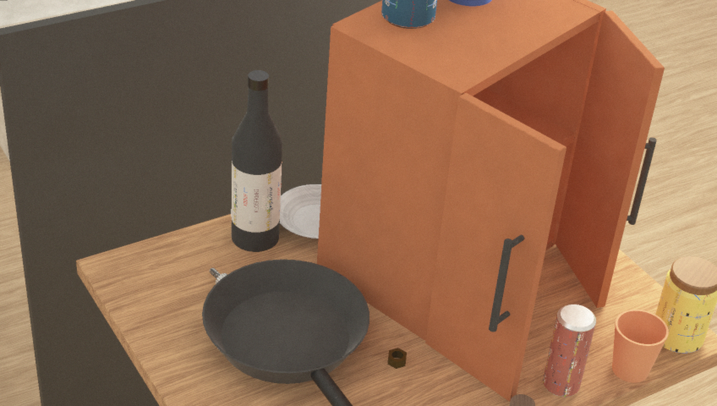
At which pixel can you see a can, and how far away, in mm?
[569, 350], 1689 mm

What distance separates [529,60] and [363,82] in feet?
0.736

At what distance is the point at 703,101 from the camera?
3887 millimetres

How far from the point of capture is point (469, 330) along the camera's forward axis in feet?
5.667

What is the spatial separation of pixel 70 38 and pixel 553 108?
77.4cm

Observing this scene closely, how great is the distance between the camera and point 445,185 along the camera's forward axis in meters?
1.650

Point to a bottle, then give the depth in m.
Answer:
(256, 172), 1.861 m

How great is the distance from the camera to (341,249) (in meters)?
1.865

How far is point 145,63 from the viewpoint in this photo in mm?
2096

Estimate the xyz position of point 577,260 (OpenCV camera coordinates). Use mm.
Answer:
(343, 90, 1942)

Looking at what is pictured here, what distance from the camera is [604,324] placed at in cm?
187.4

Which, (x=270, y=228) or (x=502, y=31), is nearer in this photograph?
(x=502, y=31)

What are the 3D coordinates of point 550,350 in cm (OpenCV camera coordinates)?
(26.6, 20.4, 171.9)

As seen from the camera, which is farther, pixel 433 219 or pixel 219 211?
pixel 219 211

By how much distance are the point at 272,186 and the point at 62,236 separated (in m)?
0.516

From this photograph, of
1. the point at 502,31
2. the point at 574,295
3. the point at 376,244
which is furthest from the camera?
the point at 574,295

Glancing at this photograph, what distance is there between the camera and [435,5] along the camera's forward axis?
5.520 feet

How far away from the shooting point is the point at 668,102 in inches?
152.35

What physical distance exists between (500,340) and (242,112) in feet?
2.591
